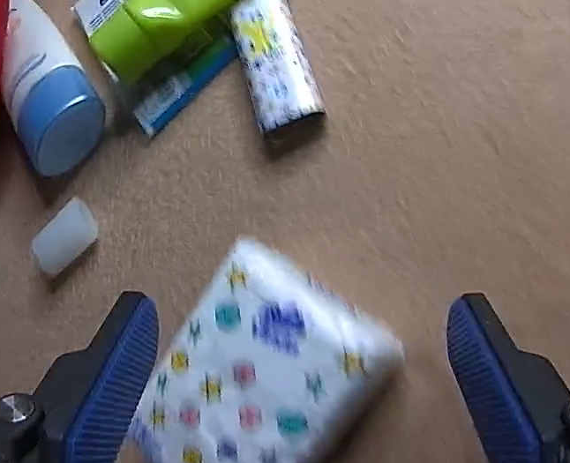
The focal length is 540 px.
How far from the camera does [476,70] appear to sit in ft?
0.532

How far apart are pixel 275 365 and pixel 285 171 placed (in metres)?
0.071

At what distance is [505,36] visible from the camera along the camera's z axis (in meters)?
0.159

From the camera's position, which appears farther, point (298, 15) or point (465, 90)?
point (298, 15)

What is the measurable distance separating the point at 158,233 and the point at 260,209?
4.5 cm

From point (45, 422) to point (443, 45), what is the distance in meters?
0.158

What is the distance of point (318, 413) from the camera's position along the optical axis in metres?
0.136

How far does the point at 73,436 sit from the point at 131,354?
0.030 m

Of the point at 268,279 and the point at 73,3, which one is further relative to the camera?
the point at 73,3

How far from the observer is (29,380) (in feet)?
0.739

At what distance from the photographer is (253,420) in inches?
5.60

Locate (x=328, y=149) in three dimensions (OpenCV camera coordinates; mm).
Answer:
(15, -27, 181)

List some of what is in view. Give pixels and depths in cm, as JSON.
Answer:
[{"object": "small white cap", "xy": [65, 235], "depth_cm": 21.5}, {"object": "patterned stick", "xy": [275, 56], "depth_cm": 18.5}, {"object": "white-and-blue bottle", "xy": [46, 96], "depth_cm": 21.6}, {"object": "white tissue pack", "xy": [261, 395], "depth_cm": 14.3}]

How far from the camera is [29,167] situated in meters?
0.256

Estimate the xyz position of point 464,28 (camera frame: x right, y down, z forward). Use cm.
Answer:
(6.0, -6.7, 16.6)

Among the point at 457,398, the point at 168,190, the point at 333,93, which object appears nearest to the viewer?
the point at 457,398

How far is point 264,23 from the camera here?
0.191 meters

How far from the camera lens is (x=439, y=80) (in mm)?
167
